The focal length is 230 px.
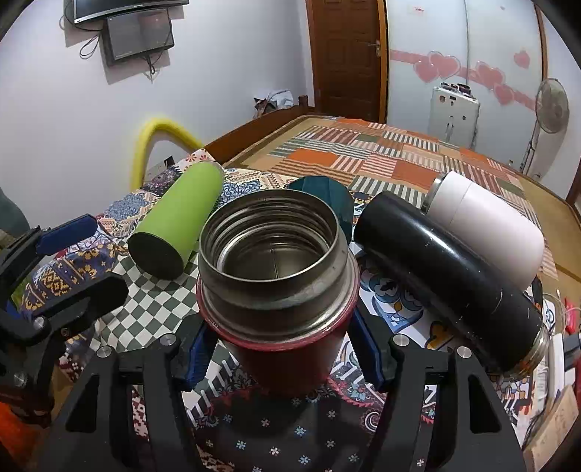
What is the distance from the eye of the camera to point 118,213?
0.441m

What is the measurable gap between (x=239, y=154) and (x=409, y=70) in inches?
65.13

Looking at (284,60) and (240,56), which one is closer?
(240,56)

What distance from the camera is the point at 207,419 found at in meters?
0.116

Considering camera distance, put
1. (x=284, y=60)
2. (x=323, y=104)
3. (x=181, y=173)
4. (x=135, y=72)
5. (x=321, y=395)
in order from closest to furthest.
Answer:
(x=321, y=395) → (x=181, y=173) → (x=135, y=72) → (x=284, y=60) → (x=323, y=104)

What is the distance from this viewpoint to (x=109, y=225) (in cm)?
40.1

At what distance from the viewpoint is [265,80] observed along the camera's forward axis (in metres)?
1.735

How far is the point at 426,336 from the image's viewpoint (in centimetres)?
15.2

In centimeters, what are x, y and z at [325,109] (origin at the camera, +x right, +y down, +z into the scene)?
(44.4, -156.2, 251.6)

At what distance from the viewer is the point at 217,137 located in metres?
1.507

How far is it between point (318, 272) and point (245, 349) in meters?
0.037

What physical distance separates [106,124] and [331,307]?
128.0cm

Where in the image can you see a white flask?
(485,227)

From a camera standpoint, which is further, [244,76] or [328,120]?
[244,76]

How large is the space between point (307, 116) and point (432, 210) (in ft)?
4.137

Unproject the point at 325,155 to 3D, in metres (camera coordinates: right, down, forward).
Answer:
(0.132, -0.305, 0.825)

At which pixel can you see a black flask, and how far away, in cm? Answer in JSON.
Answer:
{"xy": [448, 268], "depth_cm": 13.6}

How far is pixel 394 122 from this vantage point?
172.9cm

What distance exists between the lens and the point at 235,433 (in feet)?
0.355
